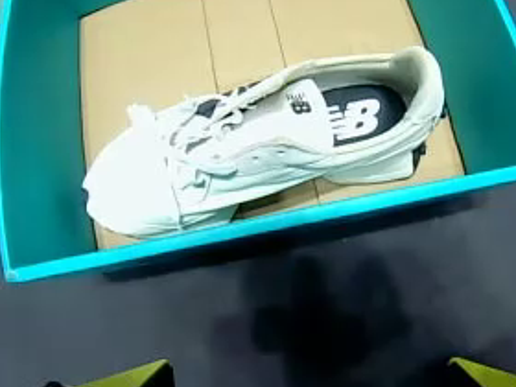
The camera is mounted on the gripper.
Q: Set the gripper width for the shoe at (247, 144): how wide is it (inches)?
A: 3.0 in.
